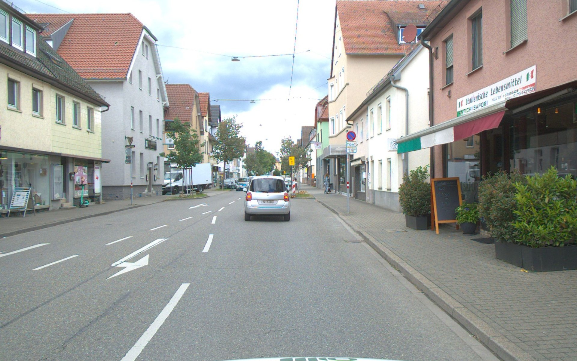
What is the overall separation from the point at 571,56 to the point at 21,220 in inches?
707

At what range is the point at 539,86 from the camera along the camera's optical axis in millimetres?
8969

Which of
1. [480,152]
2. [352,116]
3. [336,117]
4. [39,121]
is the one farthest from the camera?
[336,117]

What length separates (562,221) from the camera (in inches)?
285

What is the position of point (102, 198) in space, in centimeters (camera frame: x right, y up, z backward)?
(-1162, -118, -2947)

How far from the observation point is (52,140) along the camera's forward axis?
22916 mm

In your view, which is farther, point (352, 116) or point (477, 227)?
point (352, 116)

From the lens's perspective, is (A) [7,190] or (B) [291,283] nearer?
(B) [291,283]

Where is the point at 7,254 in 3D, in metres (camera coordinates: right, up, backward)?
(-6.20, -1.58, -10.52)

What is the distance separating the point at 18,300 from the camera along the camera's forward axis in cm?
617

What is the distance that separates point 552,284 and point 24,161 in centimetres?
2281

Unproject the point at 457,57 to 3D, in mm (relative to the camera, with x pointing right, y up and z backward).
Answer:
(4462, 3115, -13173)

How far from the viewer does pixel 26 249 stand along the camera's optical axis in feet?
36.2

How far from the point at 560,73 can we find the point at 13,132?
19290mm

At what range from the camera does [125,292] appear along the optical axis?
6480 mm

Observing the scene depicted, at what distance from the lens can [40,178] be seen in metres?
22.6

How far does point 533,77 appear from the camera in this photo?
9.21m

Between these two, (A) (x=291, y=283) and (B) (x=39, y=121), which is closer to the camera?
(A) (x=291, y=283)

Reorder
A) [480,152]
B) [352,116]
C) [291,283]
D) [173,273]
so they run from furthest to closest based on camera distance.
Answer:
[352,116]
[480,152]
[173,273]
[291,283]

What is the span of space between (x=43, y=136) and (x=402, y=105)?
16.0 metres

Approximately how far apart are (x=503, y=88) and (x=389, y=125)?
11.4 meters

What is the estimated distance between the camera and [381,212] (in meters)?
19.8

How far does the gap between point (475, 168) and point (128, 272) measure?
9.28 metres
